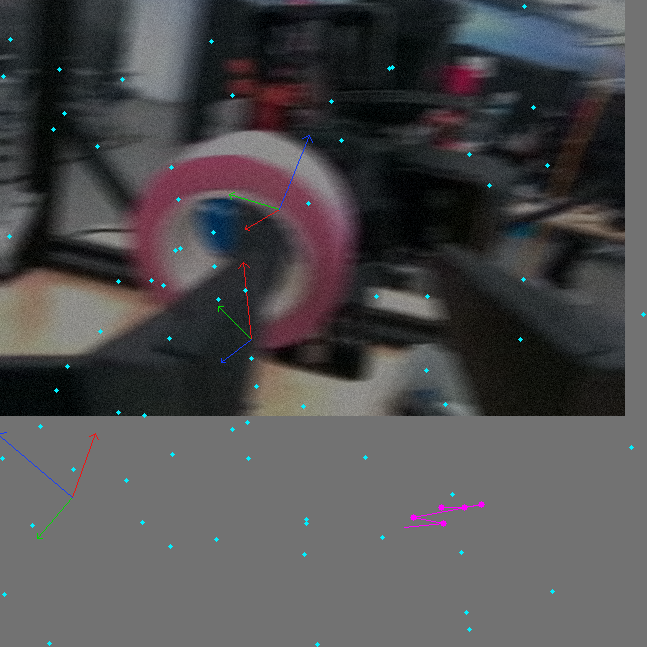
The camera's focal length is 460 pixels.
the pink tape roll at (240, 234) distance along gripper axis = 4.5 cm
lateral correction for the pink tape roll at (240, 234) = left
